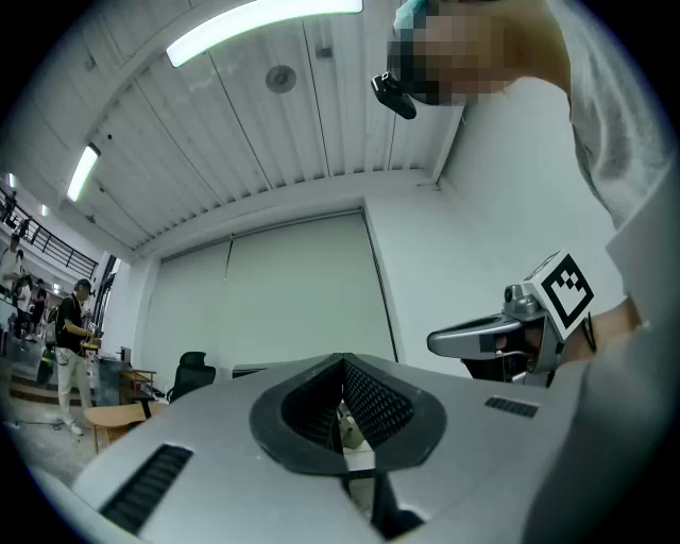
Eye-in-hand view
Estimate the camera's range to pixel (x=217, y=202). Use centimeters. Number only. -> 172.5
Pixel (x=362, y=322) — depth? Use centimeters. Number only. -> 137.2
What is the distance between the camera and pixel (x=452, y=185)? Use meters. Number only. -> 1.531
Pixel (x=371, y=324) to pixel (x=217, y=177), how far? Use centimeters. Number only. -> 229.4
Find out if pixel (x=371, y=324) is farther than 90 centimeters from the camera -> yes
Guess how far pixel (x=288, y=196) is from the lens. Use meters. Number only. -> 1.714
